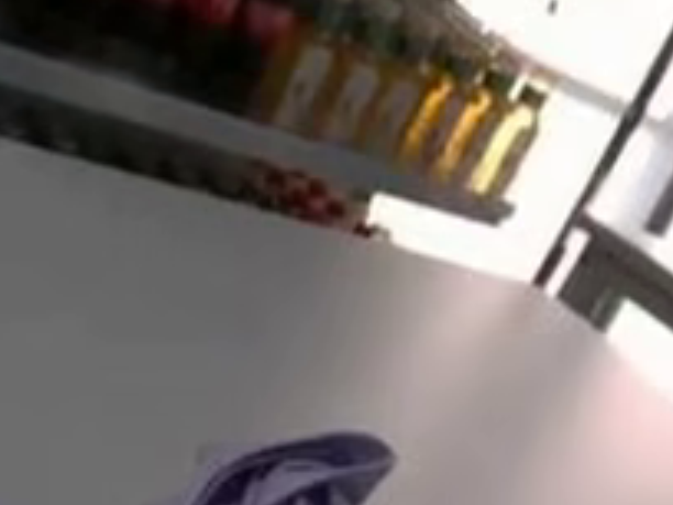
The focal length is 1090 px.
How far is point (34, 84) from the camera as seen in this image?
1.139 metres

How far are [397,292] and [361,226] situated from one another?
835 millimetres

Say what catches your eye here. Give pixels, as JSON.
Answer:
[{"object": "fabric", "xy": [275, 503]}]

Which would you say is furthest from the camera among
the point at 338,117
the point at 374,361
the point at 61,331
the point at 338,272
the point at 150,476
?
the point at 338,117

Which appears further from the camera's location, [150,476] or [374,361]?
[374,361]

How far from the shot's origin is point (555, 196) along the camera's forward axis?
7.634ft

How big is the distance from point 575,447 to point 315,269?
0.183 m

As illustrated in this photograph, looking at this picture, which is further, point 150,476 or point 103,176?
point 103,176

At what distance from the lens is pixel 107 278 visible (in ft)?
1.653

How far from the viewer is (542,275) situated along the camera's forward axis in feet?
4.994

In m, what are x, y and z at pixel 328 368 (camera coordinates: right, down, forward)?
(-0.005, 0.057, 0.534)

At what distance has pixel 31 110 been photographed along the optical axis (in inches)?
53.41

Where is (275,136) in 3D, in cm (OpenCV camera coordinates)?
(-7.7, -13.6, 131.4)

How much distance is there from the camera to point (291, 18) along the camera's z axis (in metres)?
1.308

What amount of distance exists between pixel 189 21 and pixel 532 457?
803 millimetres

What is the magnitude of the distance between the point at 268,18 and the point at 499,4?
1.789ft

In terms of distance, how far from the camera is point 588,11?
220.1 cm

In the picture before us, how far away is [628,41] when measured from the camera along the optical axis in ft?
7.544
